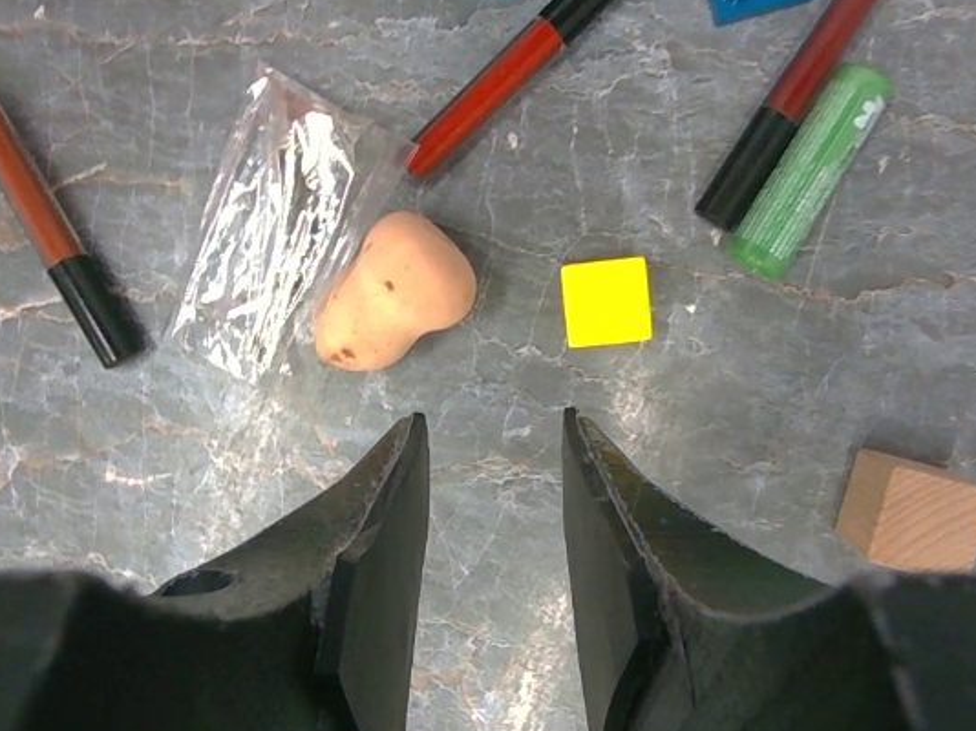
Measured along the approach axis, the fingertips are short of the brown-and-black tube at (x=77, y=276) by 10.1 cm.
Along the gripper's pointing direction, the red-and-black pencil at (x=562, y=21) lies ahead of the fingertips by 15.1 cm.
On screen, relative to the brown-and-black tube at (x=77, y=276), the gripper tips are lower.
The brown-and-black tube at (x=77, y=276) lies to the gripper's left.
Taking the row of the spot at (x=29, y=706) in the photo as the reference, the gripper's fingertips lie above it.
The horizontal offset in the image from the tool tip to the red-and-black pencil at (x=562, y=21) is 2.0 cm right.
